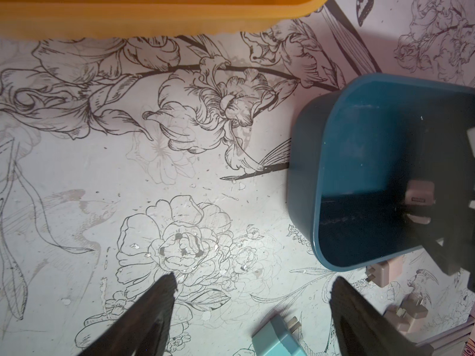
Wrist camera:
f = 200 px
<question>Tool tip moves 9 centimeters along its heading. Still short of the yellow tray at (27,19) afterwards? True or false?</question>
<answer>false</answer>
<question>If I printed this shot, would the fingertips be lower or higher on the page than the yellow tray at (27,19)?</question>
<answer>The fingertips are lower in the shot.</answer>
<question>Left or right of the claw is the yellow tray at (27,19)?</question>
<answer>Should be left.</answer>
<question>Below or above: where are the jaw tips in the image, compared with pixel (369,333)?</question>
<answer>In the image, the jaw tips are above pixel (369,333).</answer>
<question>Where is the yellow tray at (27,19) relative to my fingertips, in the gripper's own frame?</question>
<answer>Go 9.5 centimeters left, 10.5 centimeters up and 3.9 centimeters forward.</answer>
